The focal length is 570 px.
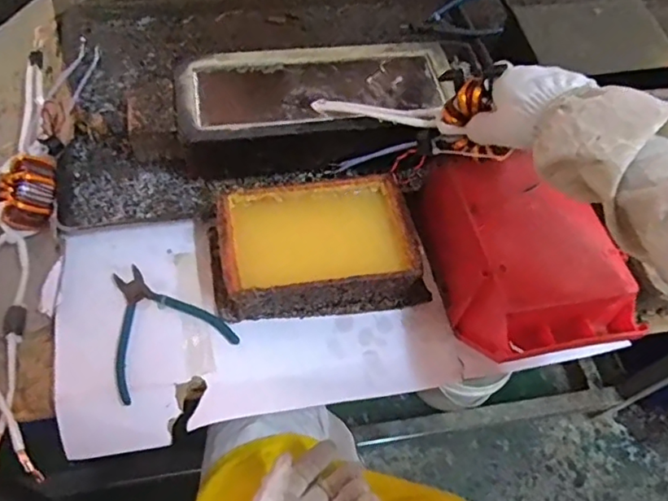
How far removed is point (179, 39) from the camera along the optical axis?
0.832 meters

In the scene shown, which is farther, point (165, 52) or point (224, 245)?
point (165, 52)

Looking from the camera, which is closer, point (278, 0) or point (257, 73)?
point (257, 73)

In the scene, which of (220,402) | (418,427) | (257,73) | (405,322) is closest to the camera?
(220,402)

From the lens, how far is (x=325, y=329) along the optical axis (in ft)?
1.991

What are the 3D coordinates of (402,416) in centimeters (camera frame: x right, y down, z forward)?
(14.4, 35.3, 120.7)

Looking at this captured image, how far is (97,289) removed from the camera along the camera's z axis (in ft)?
1.981

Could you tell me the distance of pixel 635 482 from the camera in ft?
4.452

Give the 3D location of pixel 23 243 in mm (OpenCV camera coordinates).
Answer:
(-347, -8, 625)

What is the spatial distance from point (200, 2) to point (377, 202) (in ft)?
1.597

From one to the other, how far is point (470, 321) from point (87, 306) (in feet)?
1.313

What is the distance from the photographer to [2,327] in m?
0.588

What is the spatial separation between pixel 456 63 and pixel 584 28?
23.9cm

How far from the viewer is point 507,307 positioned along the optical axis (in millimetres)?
534

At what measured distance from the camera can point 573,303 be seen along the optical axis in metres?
0.532

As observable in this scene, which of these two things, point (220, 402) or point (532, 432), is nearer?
point (220, 402)

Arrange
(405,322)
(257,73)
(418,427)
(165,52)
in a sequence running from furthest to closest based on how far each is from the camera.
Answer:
(418,427) > (165,52) > (257,73) > (405,322)

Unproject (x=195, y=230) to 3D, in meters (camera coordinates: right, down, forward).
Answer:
(-0.160, -0.023, 0.650)

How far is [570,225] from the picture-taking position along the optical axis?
1.891 ft

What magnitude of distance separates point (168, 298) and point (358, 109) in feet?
0.976

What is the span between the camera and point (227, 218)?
1.949 feet

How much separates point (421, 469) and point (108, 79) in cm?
102.7

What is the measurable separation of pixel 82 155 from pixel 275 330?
1.106 feet
